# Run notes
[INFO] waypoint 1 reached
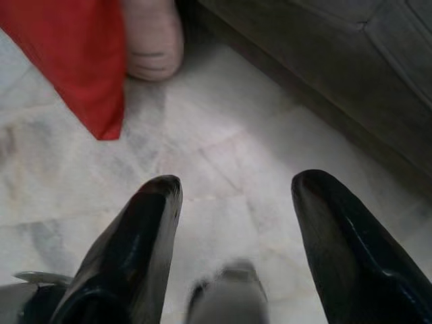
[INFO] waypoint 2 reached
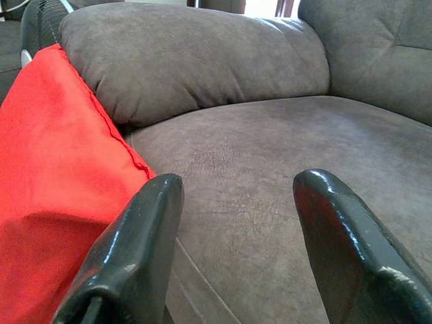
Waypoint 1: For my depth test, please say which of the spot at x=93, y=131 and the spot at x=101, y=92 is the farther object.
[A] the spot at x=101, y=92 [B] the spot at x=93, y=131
B
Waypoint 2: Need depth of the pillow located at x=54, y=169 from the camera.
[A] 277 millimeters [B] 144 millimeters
A
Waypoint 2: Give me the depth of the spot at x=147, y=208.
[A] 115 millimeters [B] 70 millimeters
B
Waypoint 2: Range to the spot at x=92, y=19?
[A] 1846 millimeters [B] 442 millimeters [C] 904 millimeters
B
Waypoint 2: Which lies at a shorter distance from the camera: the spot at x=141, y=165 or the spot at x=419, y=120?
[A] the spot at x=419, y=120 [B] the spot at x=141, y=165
B
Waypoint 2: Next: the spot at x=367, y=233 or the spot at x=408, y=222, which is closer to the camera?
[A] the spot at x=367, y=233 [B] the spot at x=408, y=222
A
